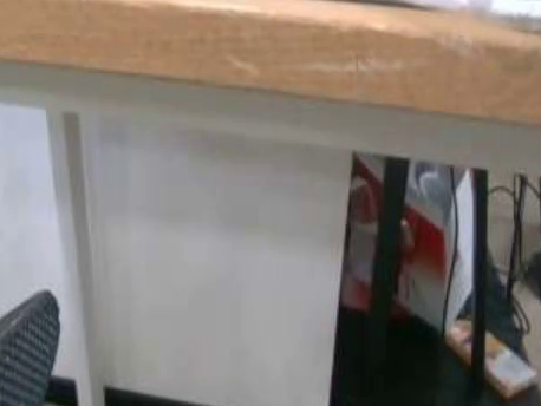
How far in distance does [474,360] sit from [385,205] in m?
0.307

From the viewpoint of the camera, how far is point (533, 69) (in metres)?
0.191

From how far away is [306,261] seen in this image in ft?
3.148

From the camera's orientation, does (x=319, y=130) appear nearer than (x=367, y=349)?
Yes

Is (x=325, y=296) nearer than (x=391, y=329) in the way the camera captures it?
Yes

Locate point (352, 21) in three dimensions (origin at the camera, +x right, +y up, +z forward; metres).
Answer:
(0.028, 0.046, 0.199)

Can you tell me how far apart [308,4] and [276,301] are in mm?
792

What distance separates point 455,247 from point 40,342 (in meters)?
1.058

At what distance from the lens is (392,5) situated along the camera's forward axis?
0.222m

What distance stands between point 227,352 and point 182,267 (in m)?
0.147

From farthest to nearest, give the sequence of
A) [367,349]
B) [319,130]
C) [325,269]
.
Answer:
[367,349] → [325,269] → [319,130]

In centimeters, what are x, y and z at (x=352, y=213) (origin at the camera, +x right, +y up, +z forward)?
(16.7, -1.8, 116.2)

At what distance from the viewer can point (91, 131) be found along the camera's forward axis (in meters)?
0.931

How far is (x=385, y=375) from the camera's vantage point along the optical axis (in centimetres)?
114.3

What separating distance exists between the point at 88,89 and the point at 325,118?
0.099m

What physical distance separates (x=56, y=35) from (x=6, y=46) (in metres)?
0.021

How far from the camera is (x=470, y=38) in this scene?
0.631 ft

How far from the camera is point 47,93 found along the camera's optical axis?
243mm

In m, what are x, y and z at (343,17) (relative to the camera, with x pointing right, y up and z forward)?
(0.026, 0.048, 0.204)

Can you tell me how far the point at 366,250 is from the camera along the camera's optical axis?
121.0 cm

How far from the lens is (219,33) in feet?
0.669

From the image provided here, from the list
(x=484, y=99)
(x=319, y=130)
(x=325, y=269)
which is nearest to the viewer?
(x=484, y=99)

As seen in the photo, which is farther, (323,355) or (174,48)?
(323,355)
